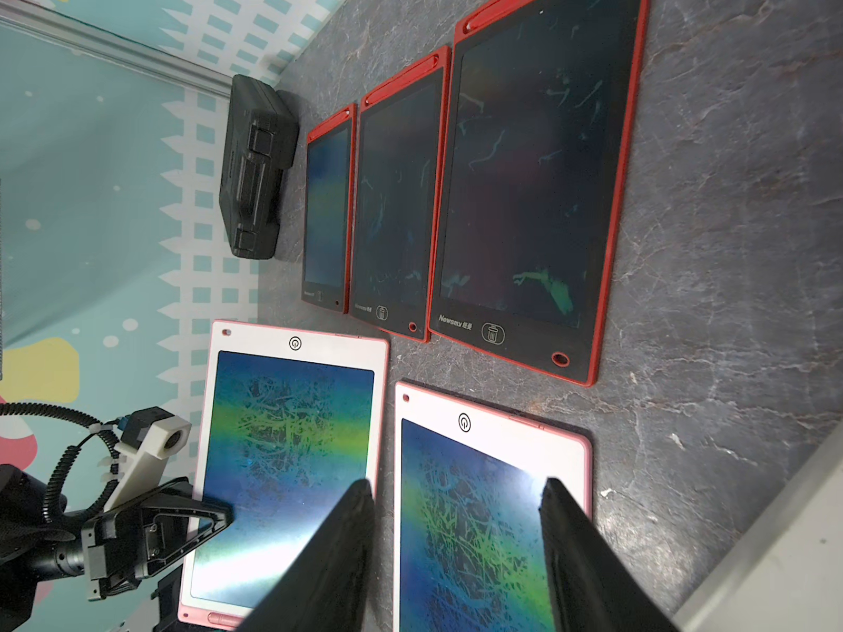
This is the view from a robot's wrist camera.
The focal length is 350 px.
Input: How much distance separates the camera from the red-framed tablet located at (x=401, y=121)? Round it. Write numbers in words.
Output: Thirty-three centimetres
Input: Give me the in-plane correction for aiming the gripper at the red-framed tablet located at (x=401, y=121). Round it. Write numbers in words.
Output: Left: six centimetres and up: eight centimetres
